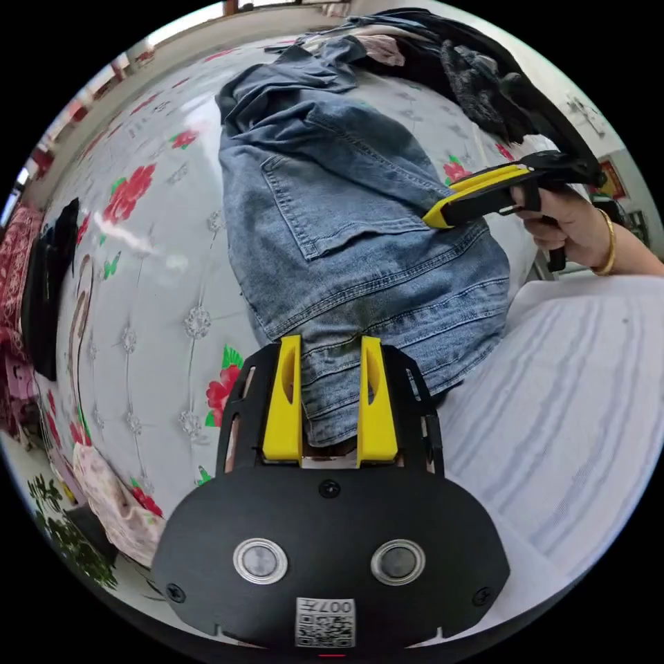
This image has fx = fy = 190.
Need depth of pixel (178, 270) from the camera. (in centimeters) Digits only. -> 20.9
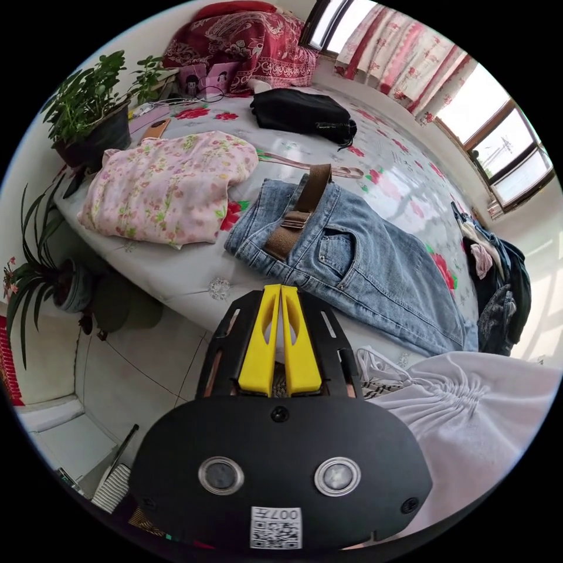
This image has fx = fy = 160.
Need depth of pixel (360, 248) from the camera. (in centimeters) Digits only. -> 36.5
